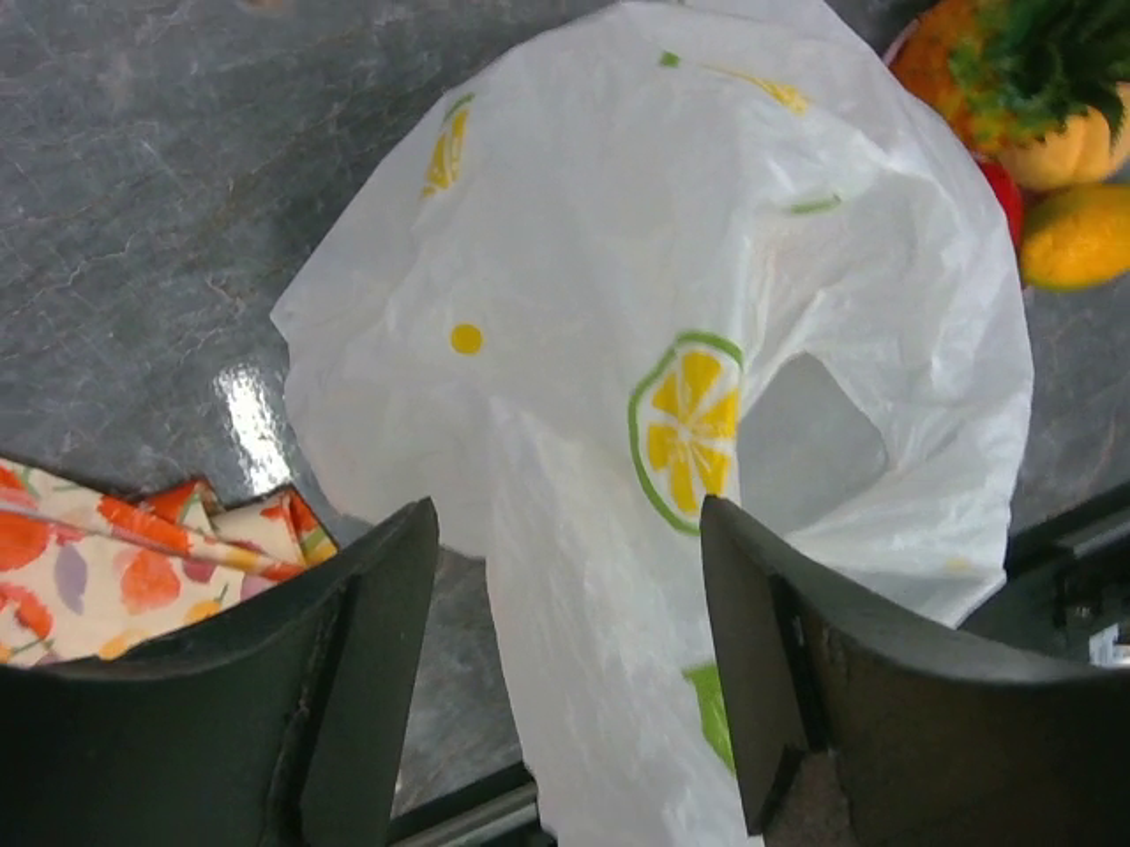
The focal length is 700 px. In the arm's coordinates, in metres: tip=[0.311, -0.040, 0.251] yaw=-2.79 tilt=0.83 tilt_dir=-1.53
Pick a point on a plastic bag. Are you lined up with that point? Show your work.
Plastic bag: pixel (677, 251)
Where the gripper would land if it went straight down: (501, 465)
Error right in the image ≈ 0.059 m
Error up in the image ≈ 0.067 m
Image right, in the arm's axes = (cos(yaw), sin(yaw)) = (cos(-2.79), sin(-2.79)) = (-0.939, -0.344)
Image up, in the arm's axes = (-sin(yaw), cos(yaw)) = (0.344, -0.939)
Move = error right × image right + error up × image up = 0.059 × (-0.939, -0.344) + 0.067 × (0.344, -0.939) = (-0.032, -0.083) m
Target = tip + move = (0.311, -0.040) + (-0.032, -0.083) = (0.279, -0.123) m
Distance to move = √((-0.032)² + (-0.083)²) = 0.089 m
Lined up (within 0.02 m)? 0.089 ≥ 0.02, so no
